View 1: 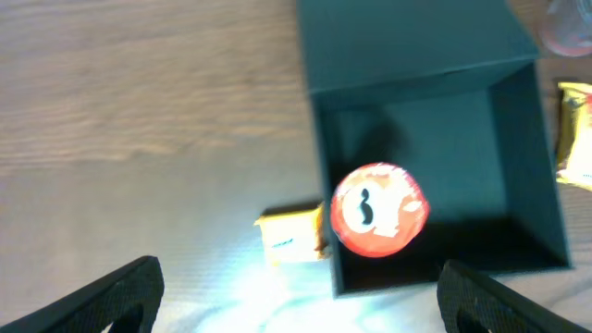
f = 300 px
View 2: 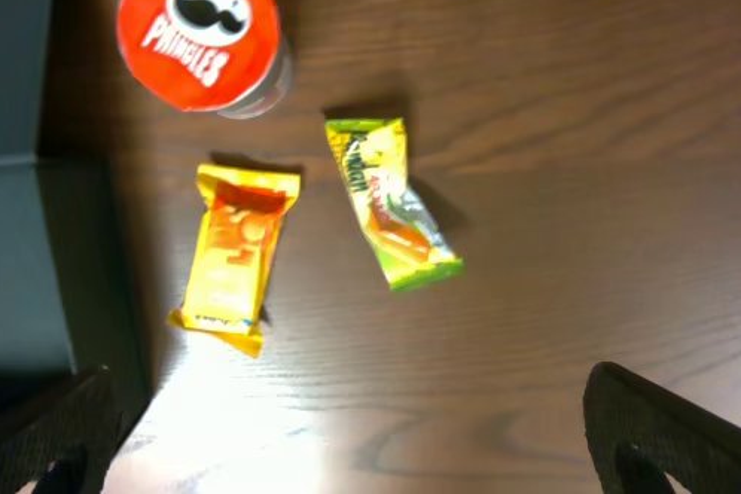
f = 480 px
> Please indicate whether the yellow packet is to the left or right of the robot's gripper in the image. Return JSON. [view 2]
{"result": "left"}
